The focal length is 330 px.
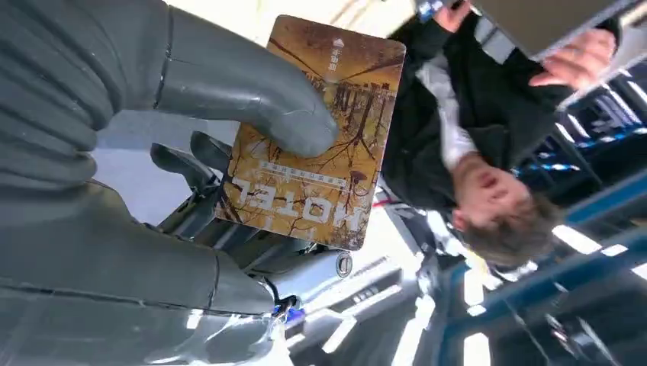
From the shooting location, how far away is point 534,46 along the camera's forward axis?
0.26 m

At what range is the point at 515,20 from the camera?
27.1cm

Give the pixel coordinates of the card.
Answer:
(351,164)
